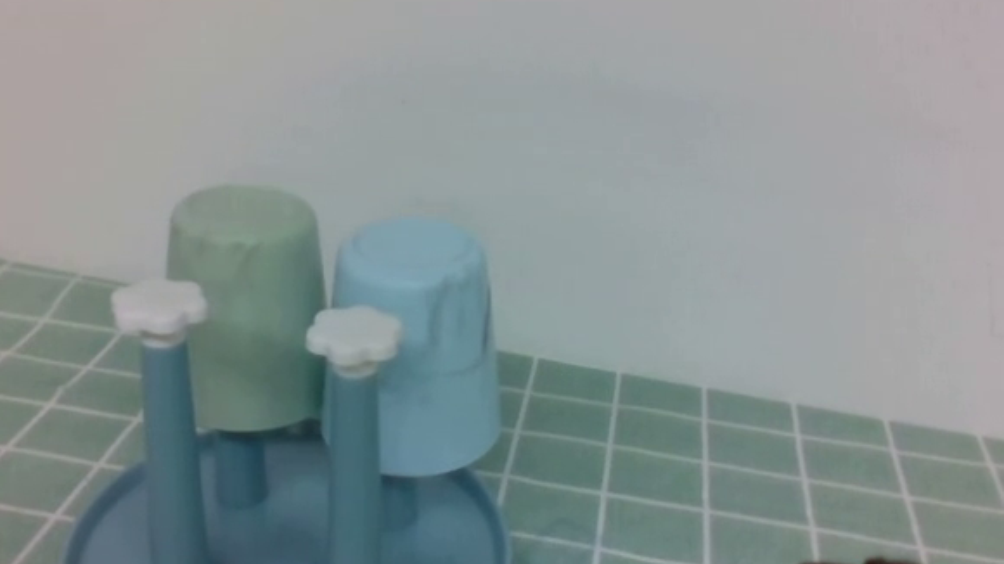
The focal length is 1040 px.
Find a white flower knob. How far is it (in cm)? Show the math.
Position in the image: (359, 338)
Edge pixels: (314, 324), (393, 355)
Size in the image = √((393 − 314)² + (355 − 324)²) = 85 px
Physical size ≈ 2.5 cm
Distance from the camera = focal length × physical size ÷ size in the image = 1040 × 2.5 ÷ 85 = 30.6 cm
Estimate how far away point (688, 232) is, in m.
0.46
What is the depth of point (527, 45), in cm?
43.2
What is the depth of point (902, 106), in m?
0.41
